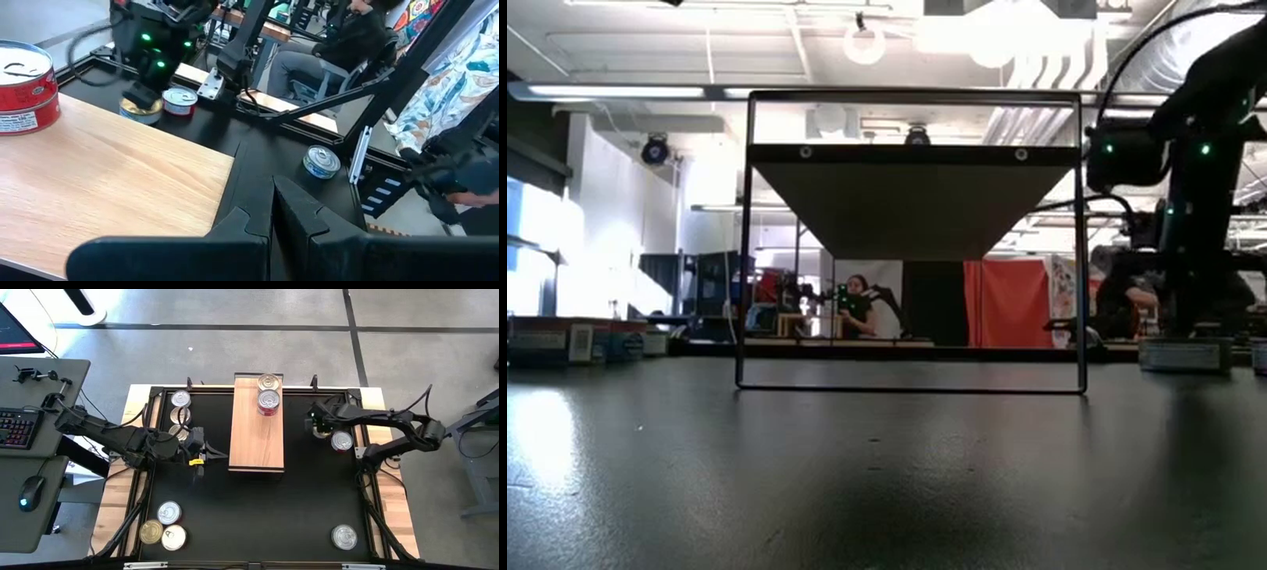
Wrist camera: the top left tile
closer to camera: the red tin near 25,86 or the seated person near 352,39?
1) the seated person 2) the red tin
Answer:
2)
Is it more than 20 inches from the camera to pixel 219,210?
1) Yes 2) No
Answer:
2)
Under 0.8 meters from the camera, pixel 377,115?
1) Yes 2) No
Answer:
1)
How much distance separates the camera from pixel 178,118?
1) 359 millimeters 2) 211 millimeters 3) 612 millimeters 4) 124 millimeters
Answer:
3)
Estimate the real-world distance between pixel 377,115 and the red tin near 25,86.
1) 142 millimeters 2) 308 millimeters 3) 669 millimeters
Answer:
3)
